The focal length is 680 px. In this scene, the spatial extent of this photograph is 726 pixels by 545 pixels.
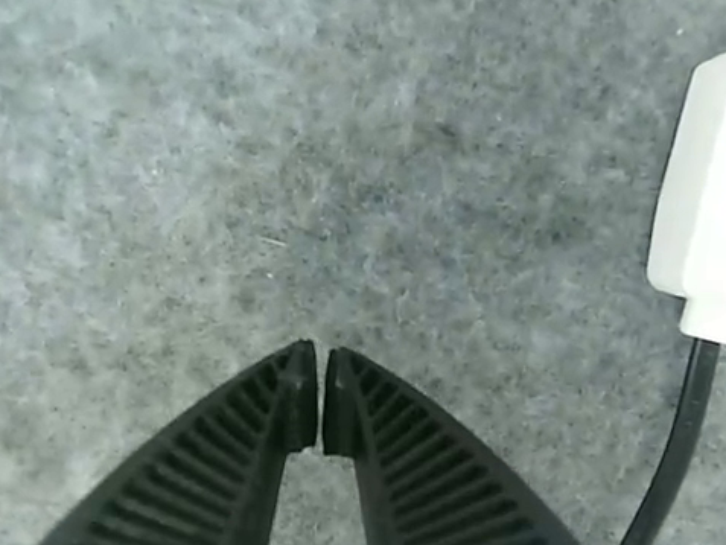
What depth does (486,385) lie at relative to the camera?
0.15m

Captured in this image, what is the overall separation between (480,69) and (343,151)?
3.3cm

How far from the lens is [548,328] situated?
14.7 cm

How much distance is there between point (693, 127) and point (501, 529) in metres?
0.09

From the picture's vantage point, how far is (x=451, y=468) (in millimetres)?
98

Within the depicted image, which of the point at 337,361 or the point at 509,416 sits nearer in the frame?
the point at 337,361

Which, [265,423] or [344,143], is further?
[344,143]

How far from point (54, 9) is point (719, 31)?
0.14 metres

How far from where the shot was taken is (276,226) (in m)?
0.14

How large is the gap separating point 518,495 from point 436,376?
0.06 metres

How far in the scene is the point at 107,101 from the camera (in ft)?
0.46

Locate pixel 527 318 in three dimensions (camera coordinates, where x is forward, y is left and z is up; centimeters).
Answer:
(14.7, -3.5, -1.0)

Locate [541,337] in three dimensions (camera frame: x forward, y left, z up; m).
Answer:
(0.147, -0.038, -0.014)

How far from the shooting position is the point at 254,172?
14.1 cm

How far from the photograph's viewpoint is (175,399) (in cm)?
14.5

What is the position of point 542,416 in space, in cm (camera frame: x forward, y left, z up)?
(14.9, -3.9, -3.1)

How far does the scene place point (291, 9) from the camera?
0.454 feet

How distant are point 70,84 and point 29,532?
0.09 m

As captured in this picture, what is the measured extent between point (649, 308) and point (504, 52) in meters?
0.06

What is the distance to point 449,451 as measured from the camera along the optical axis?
0.10 m
